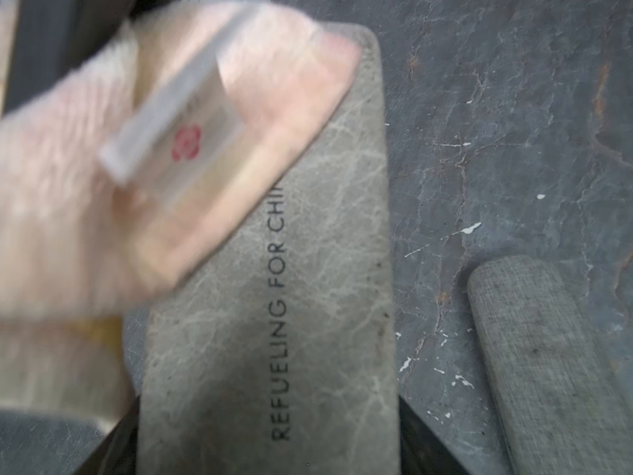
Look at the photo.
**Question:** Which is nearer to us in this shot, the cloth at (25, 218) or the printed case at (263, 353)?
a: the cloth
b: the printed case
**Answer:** a: the cloth

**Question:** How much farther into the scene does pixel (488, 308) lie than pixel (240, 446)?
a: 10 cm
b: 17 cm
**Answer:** b: 17 cm

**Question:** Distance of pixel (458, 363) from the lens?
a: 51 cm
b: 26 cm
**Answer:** b: 26 cm

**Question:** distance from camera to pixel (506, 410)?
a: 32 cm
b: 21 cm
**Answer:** b: 21 cm

